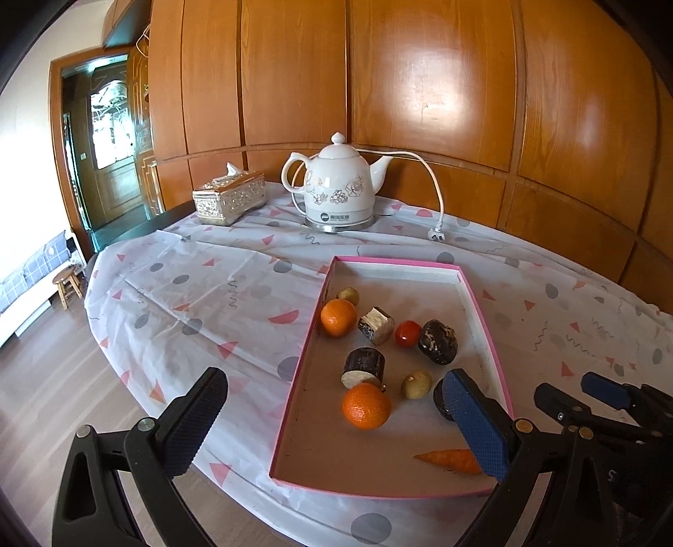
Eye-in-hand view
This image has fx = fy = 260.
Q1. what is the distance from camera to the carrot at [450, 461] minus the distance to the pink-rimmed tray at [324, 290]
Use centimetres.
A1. -15.5

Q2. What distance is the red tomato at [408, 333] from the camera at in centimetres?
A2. 25.4

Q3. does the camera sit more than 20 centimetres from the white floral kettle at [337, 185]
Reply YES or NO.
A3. YES

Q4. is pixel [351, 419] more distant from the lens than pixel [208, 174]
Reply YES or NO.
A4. NO

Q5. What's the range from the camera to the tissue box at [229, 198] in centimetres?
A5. 54.6

